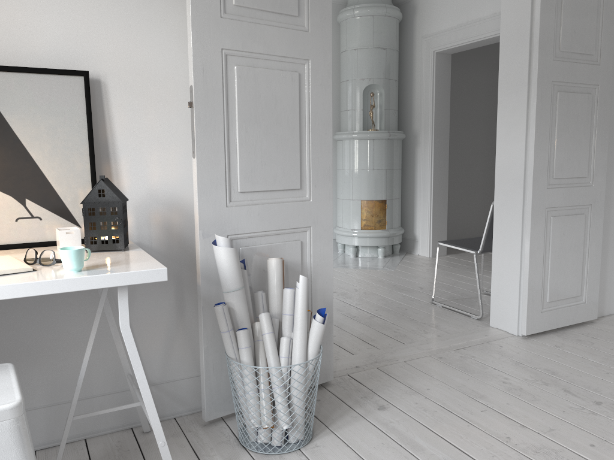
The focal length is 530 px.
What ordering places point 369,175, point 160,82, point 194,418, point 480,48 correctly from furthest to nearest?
1. point 480,48
2. point 369,175
3. point 194,418
4. point 160,82

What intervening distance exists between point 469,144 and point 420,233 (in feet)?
5.87

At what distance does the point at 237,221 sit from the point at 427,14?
426cm

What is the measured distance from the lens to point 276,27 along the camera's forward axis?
2.15 m

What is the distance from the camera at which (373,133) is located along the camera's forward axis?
5432mm

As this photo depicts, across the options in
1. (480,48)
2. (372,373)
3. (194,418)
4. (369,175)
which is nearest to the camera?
(194,418)

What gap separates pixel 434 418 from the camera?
7.20 ft

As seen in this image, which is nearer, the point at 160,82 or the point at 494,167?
the point at 160,82

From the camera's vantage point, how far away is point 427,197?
566 centimetres

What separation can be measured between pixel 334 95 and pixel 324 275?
3834 millimetres

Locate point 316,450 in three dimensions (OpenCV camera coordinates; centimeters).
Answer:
(3, 82, 197)

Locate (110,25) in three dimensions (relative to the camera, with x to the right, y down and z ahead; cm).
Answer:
(-72, -75, 196)

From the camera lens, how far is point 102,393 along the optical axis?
2.09m

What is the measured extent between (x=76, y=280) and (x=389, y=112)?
4625 millimetres

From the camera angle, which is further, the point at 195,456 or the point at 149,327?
the point at 149,327

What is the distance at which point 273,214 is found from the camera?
7.33 ft

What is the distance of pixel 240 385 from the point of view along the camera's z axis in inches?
78.2

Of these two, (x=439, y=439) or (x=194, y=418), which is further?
(x=194, y=418)

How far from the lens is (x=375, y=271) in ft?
16.6

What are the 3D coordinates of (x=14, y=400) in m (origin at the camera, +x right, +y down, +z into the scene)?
(-0.67, 0.40, 1.22)

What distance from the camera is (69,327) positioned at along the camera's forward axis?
2006 millimetres

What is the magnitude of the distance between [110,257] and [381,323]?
2198 mm

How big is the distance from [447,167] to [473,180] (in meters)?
1.47
